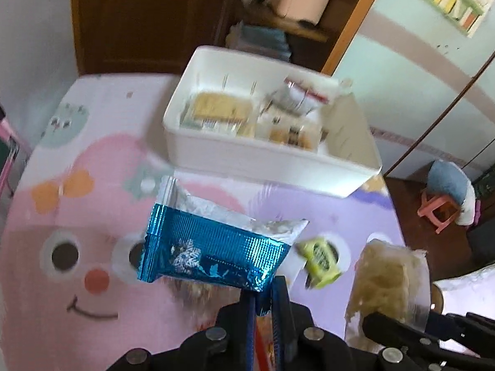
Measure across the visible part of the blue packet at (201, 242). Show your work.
Actual size ≈ 5.9 cm
Opposite edges: (148, 225), (277, 267)
Size in the image = sqrt((277 - 148)^2 + (267 - 225)^2) = 136 px
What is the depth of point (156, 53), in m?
1.151
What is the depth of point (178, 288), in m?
0.259
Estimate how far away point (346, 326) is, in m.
0.166
